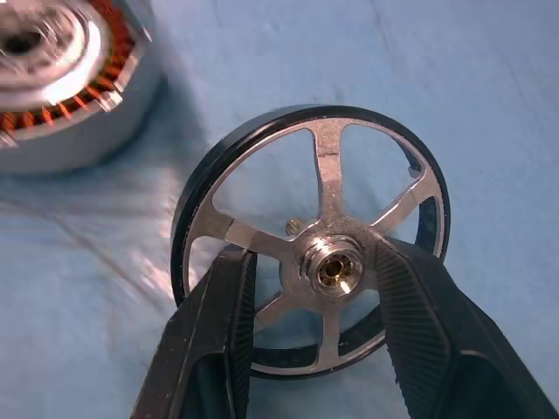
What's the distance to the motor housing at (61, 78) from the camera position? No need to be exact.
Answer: The camera is 121mm from the motor housing at (61, 78).
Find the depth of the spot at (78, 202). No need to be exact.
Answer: Close to 142mm.
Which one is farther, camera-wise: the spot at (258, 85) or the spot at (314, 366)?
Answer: That would be the spot at (258, 85).
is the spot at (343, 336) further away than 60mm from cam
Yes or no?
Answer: yes
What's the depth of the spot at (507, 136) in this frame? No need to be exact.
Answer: Close to 186mm.
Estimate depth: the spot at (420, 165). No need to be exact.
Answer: Somewhere near 97mm.
